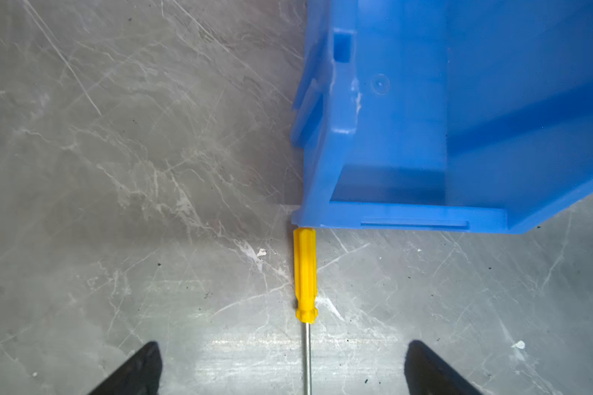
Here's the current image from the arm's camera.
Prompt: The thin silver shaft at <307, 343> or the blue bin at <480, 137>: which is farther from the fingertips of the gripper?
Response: blue bin

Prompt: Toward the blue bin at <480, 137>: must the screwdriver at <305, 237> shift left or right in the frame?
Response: right

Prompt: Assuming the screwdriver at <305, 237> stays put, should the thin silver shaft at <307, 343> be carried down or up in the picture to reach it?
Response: up

